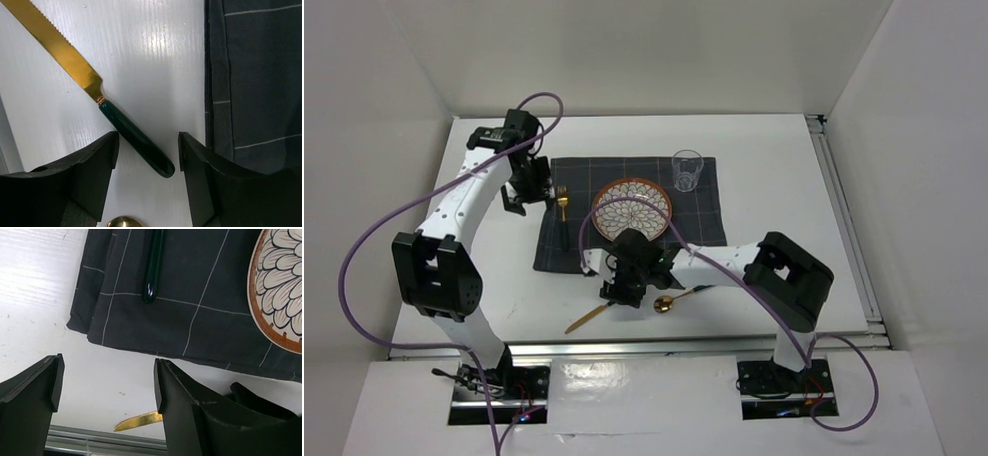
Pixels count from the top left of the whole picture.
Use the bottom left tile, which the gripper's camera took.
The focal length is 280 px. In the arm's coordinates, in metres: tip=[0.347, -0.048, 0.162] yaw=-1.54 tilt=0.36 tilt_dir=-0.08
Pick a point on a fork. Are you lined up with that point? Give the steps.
Fork: at (156, 253)
Going straight down, the gripper lands at: (107, 280)
Error right in the picture ≈ 0.046 m
Error up in the picture ≈ 0.024 m
Picture right, in the arm's axes = (cos(yaw), sin(yaw)) = (cos(-1.54), sin(-1.54)) = (0.031, -1.000)
Picture up, in the arm's axes = (-sin(yaw), cos(yaw)) = (1.000, 0.031)
Move = error right * picture right + error up * picture up = 0.046 * (0.031, -1.000) + 0.024 * (1.000, 0.031) = (0.025, -0.045) m
Target = tip + move = (0.347, -0.048) + (0.025, -0.045) = (0.372, -0.093) m
Distance to move = sqrt(0.025^2 + (-0.045)^2) = 0.051 m
Lined up (within 0.02 m)? 0.051 >= 0.02, so no
